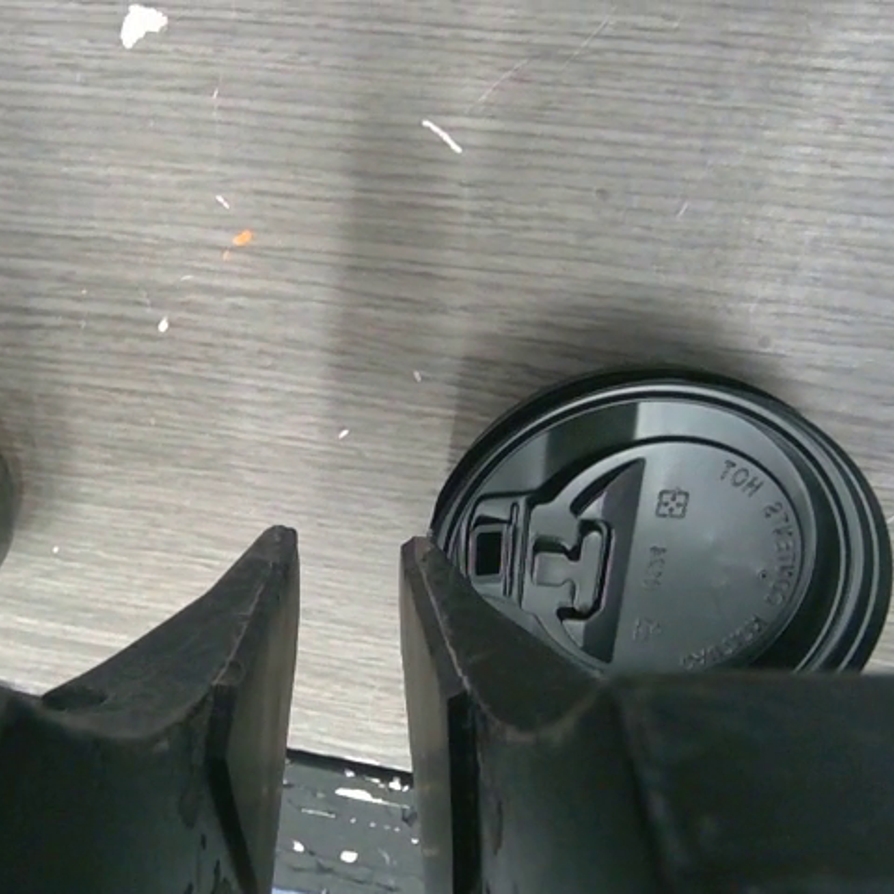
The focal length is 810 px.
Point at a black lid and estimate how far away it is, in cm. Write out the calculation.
Pixel: (660, 513)
Edge pixels: (432, 523), (881, 518)
Apparent span = sqrt((881 - 432)^2 + (523 - 518)^2) = 449 px
True span ≈ 8.9 cm
Depth = focal length * true span / apparent span = 810 * 8.9 / 449 = 16.1 cm
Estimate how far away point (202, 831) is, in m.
0.060
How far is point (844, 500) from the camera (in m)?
0.157
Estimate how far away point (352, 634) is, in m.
0.221
